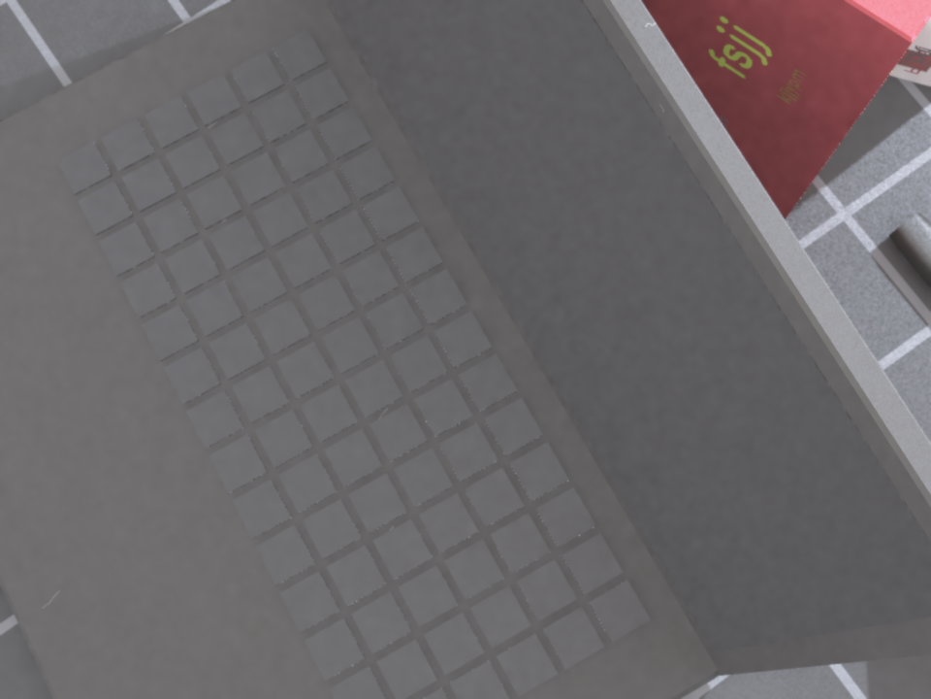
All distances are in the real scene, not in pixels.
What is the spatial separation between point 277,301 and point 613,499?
0.146 meters

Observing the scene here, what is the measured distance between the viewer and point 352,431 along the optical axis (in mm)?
448

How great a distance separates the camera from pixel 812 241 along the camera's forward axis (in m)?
0.471

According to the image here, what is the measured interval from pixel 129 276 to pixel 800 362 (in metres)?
0.283

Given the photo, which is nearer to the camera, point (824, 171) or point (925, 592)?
point (925, 592)

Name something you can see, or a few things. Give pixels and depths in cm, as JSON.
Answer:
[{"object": "laptop", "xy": [430, 374], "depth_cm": 45.1}]

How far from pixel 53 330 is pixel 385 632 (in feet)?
0.556

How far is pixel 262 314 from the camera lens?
45.8cm

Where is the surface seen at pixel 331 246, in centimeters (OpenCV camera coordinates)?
(-5.1, -3.9, 46.2)

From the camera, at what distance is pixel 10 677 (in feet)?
1.455

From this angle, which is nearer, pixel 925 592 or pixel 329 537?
pixel 925 592

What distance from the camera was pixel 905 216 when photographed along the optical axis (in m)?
0.472

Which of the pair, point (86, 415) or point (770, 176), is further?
point (86, 415)

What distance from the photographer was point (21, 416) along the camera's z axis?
452 millimetres

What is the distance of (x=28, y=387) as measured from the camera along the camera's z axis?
0.455 meters

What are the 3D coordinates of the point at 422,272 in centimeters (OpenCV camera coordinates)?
(-1.6, -2.9, 45.9)

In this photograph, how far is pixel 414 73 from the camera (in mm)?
421

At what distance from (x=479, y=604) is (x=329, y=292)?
0.129m
